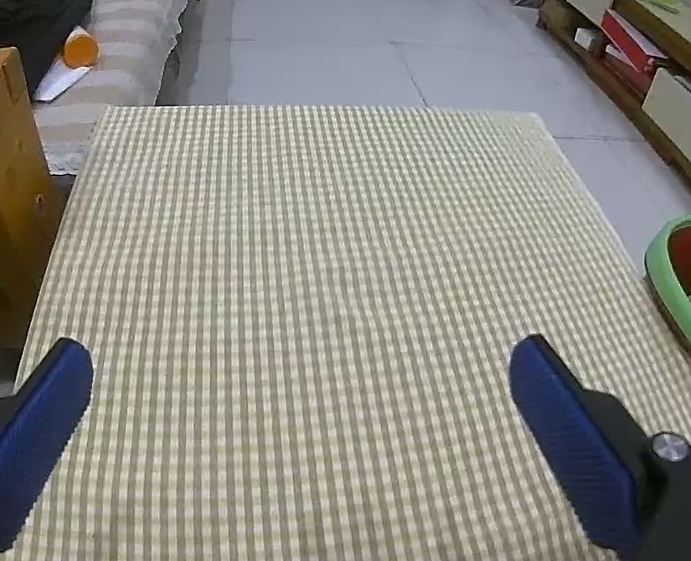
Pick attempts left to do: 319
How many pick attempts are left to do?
There are 319 pick attempts left to do.
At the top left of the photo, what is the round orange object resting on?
The round orange object is resting on a striped fabric surface.
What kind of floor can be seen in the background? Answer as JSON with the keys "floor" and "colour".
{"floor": "tiles", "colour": "pale grey"}
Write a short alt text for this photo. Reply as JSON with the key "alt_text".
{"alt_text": "A gripper's two blue-padded fingers over an empty table with a checked cover, in a room with a pale tiled floor."}
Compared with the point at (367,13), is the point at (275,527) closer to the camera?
yes
